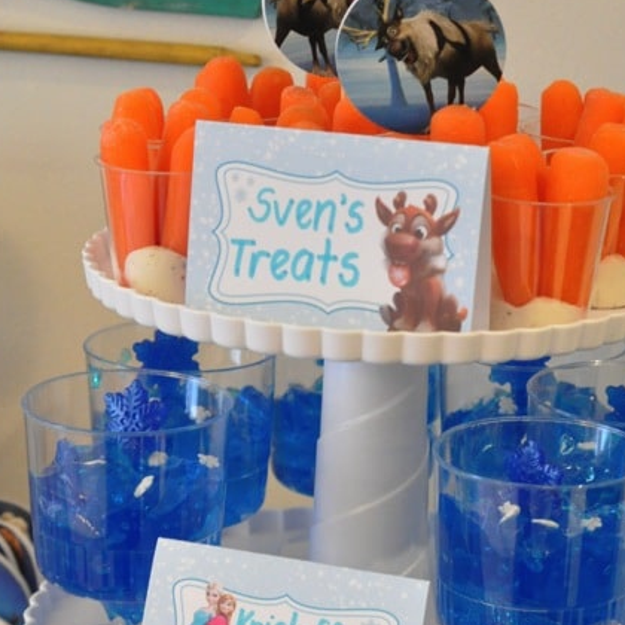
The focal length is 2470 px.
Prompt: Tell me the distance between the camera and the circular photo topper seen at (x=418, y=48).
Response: 700 mm

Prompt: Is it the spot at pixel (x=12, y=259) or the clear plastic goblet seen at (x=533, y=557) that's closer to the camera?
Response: The clear plastic goblet seen at (x=533, y=557)

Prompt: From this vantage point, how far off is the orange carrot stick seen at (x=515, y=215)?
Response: 695 mm

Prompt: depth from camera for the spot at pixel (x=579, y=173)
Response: 692 mm

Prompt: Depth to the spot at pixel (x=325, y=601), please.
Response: 720 mm

